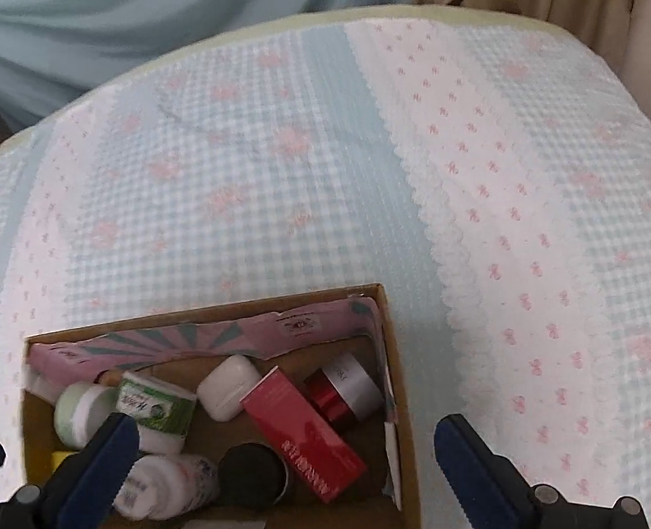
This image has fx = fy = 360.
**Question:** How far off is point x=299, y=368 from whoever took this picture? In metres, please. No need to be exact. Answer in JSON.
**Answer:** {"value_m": 0.27}

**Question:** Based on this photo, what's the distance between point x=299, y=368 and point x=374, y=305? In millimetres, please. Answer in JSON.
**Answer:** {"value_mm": 95}

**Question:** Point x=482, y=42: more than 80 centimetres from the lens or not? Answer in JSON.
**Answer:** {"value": false}

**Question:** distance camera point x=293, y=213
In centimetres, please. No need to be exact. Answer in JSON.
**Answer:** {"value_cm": 34}

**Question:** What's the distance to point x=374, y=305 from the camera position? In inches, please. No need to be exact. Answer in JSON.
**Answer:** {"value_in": 8}

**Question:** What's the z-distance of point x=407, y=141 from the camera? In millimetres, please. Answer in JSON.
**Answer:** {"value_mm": 359}

